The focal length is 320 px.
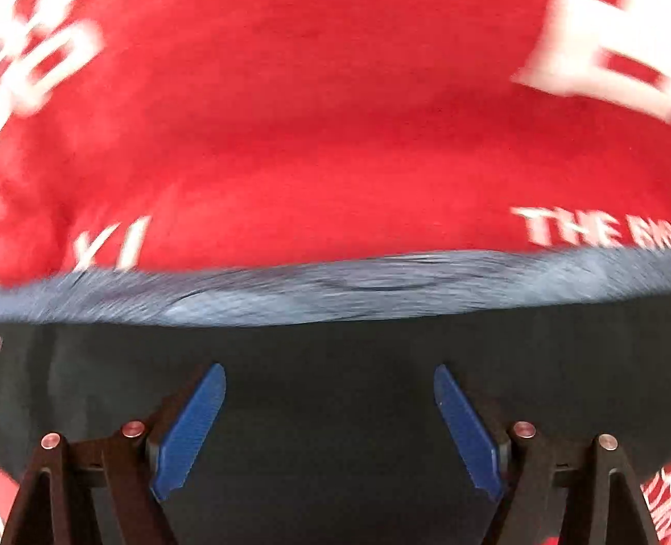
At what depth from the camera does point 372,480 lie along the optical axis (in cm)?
13.6

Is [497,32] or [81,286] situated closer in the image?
[497,32]

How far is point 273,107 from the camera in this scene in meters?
0.160

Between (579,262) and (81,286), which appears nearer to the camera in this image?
(579,262)

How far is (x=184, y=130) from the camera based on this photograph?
0.165 metres

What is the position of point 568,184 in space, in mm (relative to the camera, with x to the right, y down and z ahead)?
(186, -71, 200)

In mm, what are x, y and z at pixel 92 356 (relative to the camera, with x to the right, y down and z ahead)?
(-174, 59, 174)

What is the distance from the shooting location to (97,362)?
0.173m

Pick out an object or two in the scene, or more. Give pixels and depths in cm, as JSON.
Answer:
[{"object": "red blanket", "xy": [300, 108], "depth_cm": 16.3}, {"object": "blue patterned waistband", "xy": [327, 287], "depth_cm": 17.3}, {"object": "dark folded pants", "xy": [327, 354], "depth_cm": 16.3}]

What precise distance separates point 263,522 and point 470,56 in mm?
273

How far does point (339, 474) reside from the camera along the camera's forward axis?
0.139m

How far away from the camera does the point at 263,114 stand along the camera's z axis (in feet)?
0.538

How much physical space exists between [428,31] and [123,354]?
0.260 m

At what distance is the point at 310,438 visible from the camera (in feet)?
0.491

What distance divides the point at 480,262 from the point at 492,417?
10.0 cm

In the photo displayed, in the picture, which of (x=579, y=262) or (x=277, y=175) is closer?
(x=579, y=262)

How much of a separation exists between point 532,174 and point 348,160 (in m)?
0.140

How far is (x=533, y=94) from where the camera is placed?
0.491ft
